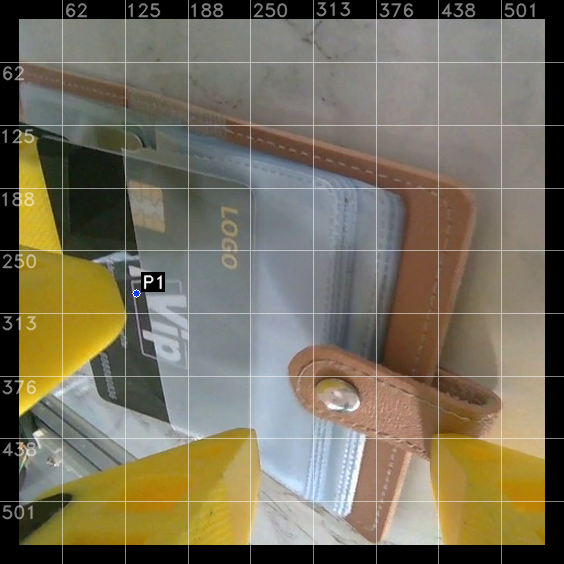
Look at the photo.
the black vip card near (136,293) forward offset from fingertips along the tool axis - 35 mm
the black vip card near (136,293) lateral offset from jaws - left 58 mm
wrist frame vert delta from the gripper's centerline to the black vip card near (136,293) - up 21 mm
